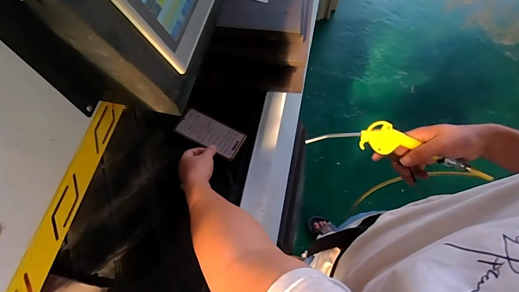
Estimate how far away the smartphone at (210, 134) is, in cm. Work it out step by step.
Edge pixels: (182, 118), (240, 148)
Real size across the view ≈ 15.8 cm
Apparent size = √((240 - 182)² + (148 - 118)²) = 65 px
Focal length ≈ 280 px
Distance = focal length · real size / apparent size = 280 · 15.8 / 65 = 68.1 cm
